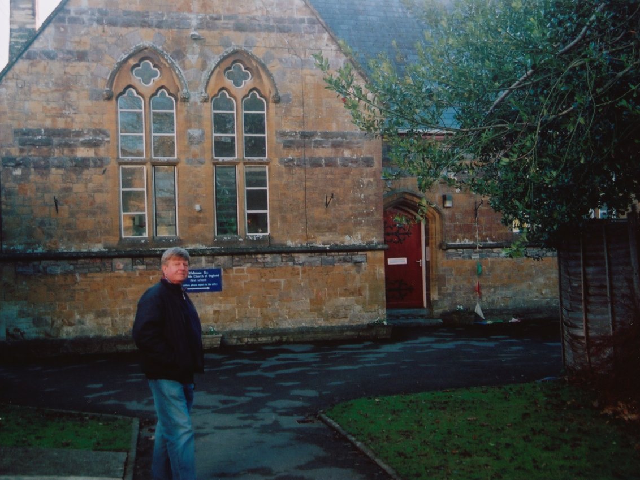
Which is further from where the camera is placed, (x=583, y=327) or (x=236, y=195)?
(x=236, y=195)

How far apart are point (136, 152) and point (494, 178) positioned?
9626 mm

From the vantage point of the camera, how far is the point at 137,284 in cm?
1522

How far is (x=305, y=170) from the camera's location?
16331 millimetres

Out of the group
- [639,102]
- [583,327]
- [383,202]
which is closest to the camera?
[639,102]

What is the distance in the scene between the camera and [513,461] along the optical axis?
20.2 feet

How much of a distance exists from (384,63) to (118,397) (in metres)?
5.99

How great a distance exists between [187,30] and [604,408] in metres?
12.3

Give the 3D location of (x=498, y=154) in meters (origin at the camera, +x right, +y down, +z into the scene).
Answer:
(2.22, -1.07, 8.59)

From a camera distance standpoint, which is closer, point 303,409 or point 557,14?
point 557,14

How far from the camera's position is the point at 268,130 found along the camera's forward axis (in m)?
16.3

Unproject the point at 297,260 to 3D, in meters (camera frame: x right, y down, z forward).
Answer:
(-0.52, 0.48, 16.16)

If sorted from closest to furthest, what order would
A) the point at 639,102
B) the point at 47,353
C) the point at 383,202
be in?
the point at 639,102 < the point at 47,353 < the point at 383,202

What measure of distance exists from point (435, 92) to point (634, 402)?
13.4ft

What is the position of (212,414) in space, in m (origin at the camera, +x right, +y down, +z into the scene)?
(-1.37, 2.23, 8.87)

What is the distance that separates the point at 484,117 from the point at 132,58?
10.0 metres

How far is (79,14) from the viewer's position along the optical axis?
15227 millimetres

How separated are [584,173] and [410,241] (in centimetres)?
1248

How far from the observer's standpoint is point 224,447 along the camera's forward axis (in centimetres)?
724

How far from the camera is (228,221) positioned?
52.6 feet

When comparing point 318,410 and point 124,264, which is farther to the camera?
point 124,264

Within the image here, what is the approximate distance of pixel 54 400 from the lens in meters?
9.83

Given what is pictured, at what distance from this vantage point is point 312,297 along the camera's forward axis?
53.1 feet
